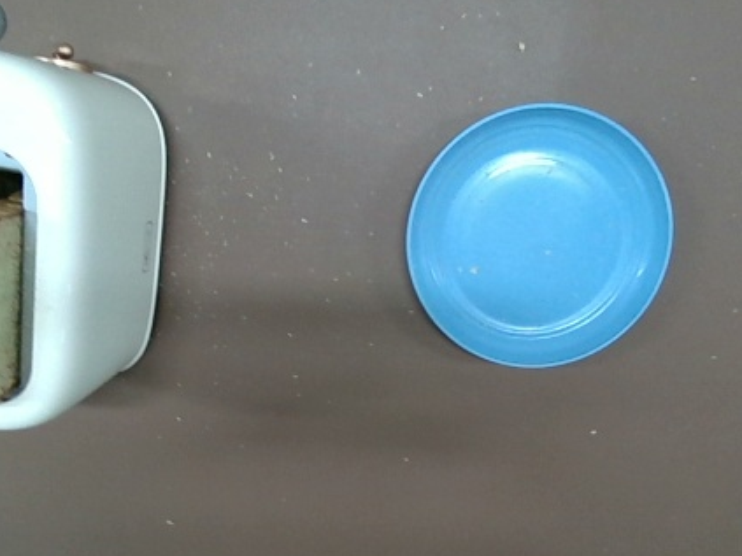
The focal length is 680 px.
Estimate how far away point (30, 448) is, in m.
0.591
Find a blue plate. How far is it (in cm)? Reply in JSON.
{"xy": [541, 234], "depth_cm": 52.5}
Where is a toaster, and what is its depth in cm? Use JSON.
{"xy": [104, 234], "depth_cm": 41.7}
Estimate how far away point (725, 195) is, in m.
0.521
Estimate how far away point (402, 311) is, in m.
0.551
